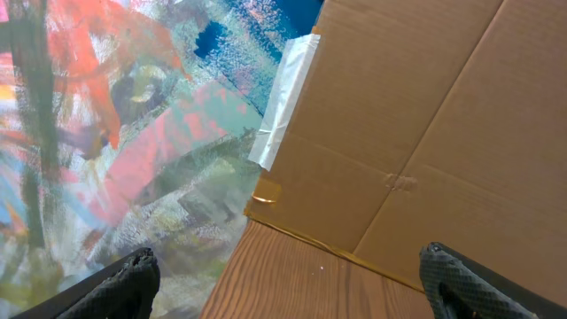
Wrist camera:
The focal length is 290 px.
Operator: Which of point (247, 297) and point (420, 194) is at the front, depth-wise?
A. point (420, 194)
B. point (247, 297)
Robot: B
Operator: How far does the camera sit from point (172, 298)?
A. 0.666 m
B. 0.438 m
Robot: A
Operator: whats closer to the camera point (106, 160) or point (228, 263)
A. point (106, 160)
B. point (228, 263)
Robot: B
Operator: How far off is point (423, 164) from whoever took this picture?
A. 0.726 m
B. 1.181 m
C. 0.447 m
Robot: C
Operator: what is distance of point (358, 136) to the camera
A. 0.221 m
B. 0.450 m
C. 0.913 m
Robot: B
